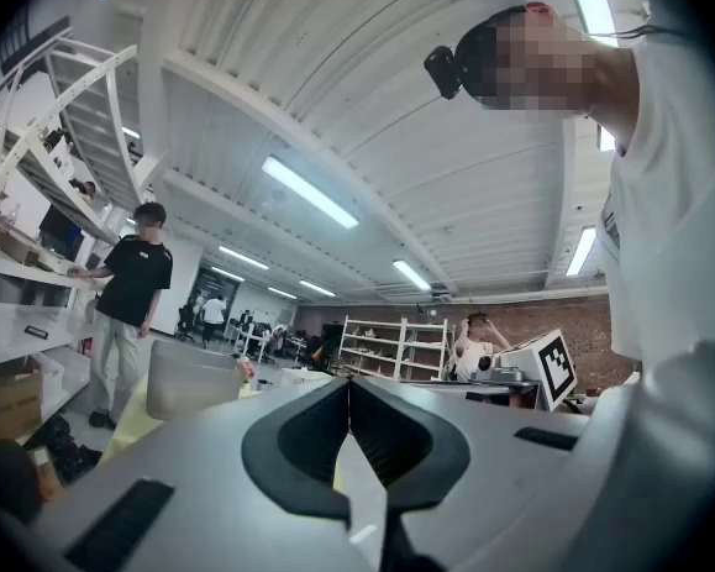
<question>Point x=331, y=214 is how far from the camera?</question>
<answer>About 211.8 centimetres from the camera.</answer>
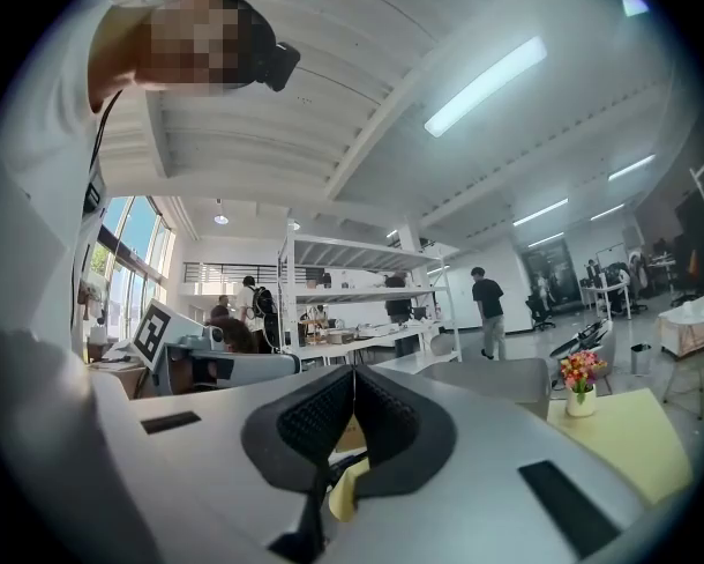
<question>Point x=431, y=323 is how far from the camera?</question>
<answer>About 196.3 centimetres from the camera.</answer>
